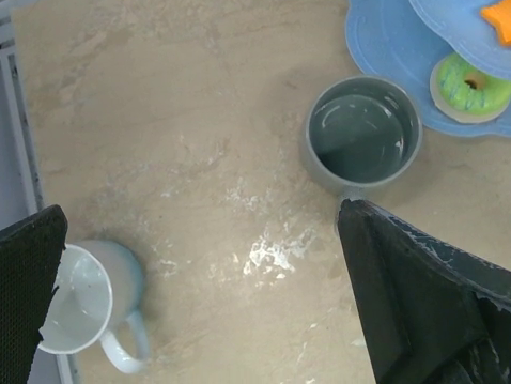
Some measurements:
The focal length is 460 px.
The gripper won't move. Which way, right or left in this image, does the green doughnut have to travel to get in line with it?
left
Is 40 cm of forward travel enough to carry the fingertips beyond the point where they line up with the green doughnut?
yes
